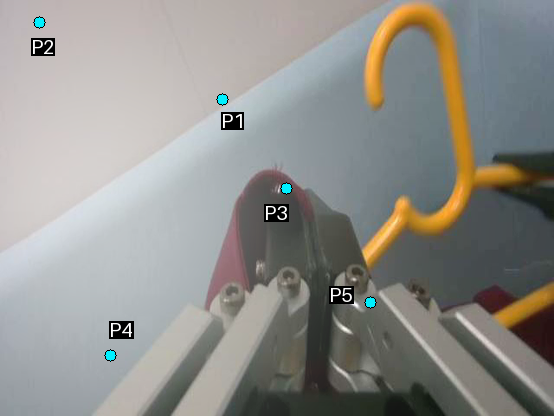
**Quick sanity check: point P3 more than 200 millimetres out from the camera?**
No.

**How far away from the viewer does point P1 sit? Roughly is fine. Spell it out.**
Six hundred forty-two millimetres.

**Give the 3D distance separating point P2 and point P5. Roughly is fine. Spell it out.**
Six hundred seventy-nine millimetres.

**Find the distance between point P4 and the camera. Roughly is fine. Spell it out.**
Five hundred eighty-seven millimetres.

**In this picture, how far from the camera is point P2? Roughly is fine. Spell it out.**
Five hundred seven millimetres.

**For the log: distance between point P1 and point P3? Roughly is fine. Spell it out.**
Five hundred fifty-seven millimetres.

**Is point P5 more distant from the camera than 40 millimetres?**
Yes.

